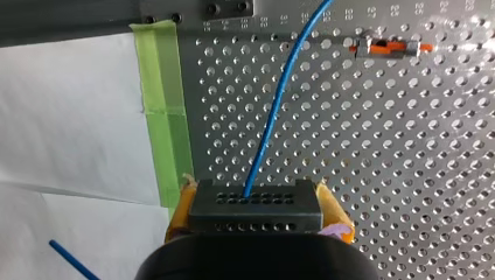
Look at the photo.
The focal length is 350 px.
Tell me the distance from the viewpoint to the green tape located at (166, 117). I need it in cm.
The camera is 40.2 centimeters from the green tape located at (166, 117).
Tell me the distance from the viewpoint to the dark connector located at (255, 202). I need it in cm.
The camera is 11.4 centimeters from the dark connector located at (255, 202).
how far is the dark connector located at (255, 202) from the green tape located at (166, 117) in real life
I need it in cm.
~30.9 centimeters
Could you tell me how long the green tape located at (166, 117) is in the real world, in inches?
Estimated 7.6 inches.
